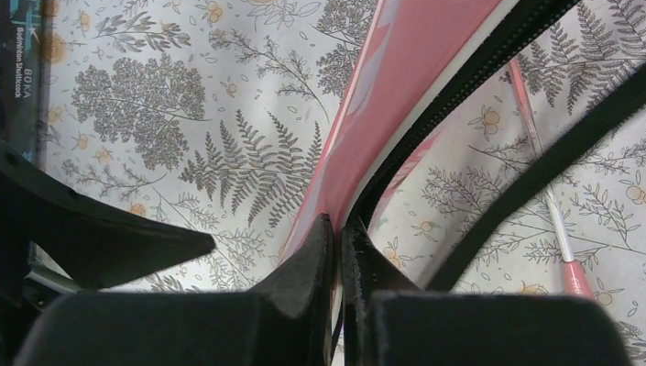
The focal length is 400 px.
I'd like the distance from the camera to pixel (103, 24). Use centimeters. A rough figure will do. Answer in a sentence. In this image, the depth of pixel (103, 24) is roughly 38 centimeters.
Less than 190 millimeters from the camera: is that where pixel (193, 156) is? no
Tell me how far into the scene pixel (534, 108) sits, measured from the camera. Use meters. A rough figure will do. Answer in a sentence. Along the camera's viewing axis, pixel (534, 108) is 0.27 meters out.
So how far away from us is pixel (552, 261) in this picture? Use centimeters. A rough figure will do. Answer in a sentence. From where the picture was taken, pixel (552, 261) is about 28 centimeters away.
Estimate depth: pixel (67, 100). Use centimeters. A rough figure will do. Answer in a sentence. From the lens, pixel (67, 100) is about 41 centimeters away.
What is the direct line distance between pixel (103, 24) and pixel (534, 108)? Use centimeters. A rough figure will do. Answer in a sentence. Pixel (534, 108) lies at a distance from pixel (103, 24) of about 39 centimeters.
